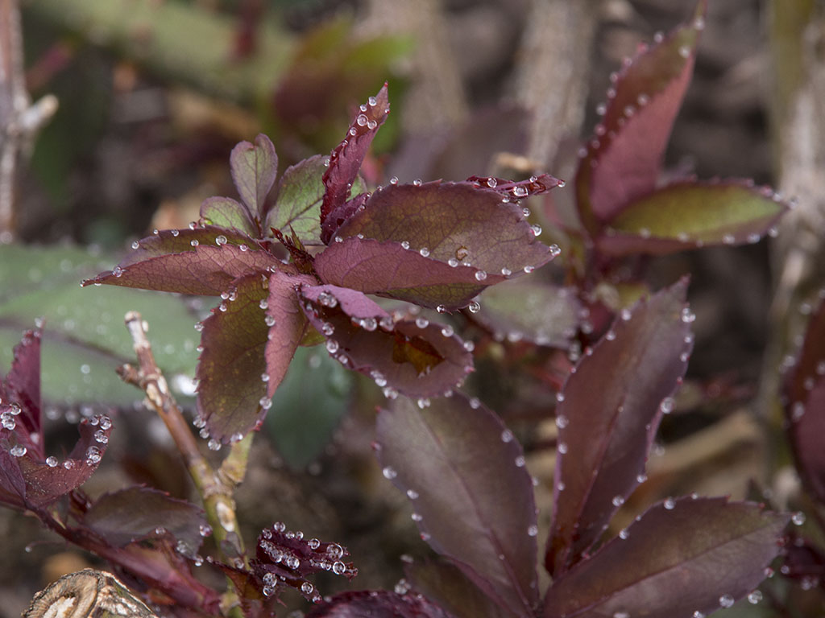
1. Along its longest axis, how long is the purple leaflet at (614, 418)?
4.0 centimetres
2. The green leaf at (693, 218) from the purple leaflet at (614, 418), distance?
3.8 centimetres
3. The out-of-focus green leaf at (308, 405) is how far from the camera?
20.0 centimetres
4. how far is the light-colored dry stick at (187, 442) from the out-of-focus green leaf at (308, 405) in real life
6.3 centimetres
